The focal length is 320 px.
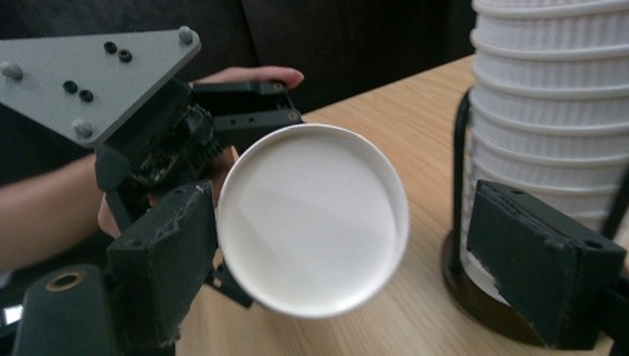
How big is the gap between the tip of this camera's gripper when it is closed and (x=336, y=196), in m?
0.013

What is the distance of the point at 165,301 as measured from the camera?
66 millimetres

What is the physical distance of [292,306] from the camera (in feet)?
0.381

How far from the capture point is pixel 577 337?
65mm

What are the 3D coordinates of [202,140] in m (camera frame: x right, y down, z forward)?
(-0.060, -0.020, 0.174)

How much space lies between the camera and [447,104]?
17.92 inches

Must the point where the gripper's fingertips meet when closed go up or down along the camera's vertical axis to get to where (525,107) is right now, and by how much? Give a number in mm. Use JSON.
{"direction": "up", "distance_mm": 35}

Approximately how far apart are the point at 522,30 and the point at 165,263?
0.142m

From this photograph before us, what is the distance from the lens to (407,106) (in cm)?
48.1

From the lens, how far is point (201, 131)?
173 millimetres

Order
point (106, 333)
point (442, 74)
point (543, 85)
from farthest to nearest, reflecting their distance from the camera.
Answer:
point (442, 74) → point (543, 85) → point (106, 333)

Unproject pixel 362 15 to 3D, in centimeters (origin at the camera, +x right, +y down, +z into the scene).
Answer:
(18.7, -62.1, 123.1)

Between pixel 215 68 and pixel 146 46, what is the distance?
108.4cm

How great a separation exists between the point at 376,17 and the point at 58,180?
4.110 feet

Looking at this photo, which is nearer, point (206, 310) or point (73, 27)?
point (206, 310)

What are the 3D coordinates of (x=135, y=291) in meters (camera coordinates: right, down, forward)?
(-0.035, 0.022, 0.063)

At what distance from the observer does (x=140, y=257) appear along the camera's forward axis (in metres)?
0.061

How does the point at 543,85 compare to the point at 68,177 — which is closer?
the point at 543,85

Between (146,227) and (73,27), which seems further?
(73,27)

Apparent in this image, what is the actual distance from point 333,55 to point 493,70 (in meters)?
1.206

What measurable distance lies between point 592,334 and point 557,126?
0.295 ft

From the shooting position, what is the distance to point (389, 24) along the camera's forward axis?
129.3 centimetres

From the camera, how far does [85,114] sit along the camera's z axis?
0.124m

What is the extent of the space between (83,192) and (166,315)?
27.6 cm

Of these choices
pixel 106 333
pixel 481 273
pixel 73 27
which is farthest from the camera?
pixel 73 27

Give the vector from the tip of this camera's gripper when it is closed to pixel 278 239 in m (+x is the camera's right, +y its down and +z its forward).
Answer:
(-0.022, 0.017, 0.010)

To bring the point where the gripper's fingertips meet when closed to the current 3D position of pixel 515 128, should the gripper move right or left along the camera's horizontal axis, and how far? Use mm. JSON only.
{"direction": "right", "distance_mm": 78}
